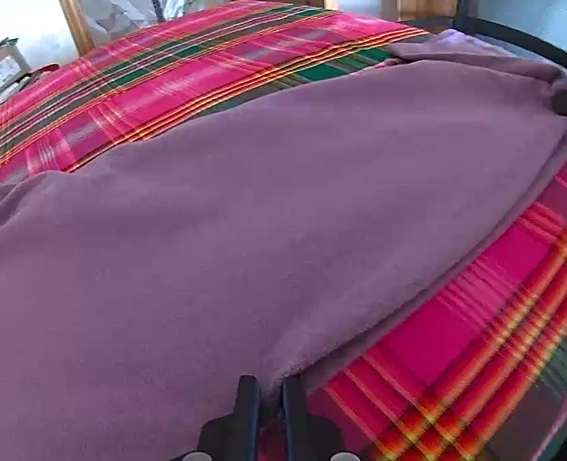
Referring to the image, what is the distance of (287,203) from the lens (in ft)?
0.622

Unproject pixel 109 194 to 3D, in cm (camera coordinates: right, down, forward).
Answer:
(-9.5, -2.2, 19.5)

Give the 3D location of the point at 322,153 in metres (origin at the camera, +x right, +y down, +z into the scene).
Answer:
(0.022, -0.044, 0.213)

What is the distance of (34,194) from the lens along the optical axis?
19.3 cm

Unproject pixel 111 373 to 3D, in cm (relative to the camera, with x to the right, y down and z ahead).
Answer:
(-6.7, 5.4, 12.9)

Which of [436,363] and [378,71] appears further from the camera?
[378,71]

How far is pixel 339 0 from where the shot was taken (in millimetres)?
1415

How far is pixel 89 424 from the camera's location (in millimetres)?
116

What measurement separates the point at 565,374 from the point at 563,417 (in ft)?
0.062

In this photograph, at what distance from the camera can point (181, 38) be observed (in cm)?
50.1

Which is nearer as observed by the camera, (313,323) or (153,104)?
(313,323)

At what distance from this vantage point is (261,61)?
365 mm

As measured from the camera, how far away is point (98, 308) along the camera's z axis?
15.0 cm

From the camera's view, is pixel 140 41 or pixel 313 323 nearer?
pixel 313 323

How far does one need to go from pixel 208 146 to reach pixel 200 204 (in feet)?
0.156

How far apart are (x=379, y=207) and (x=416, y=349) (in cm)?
7.1

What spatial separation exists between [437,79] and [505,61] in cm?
8.5

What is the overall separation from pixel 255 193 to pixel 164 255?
0.057 m

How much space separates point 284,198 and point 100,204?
98 millimetres

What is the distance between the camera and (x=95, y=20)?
1.375 m

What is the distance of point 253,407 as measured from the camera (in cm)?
9.7

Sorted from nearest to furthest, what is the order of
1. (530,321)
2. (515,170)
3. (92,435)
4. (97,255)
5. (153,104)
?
(92,435)
(530,321)
(97,255)
(515,170)
(153,104)

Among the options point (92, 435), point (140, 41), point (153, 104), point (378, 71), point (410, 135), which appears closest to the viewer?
point (92, 435)
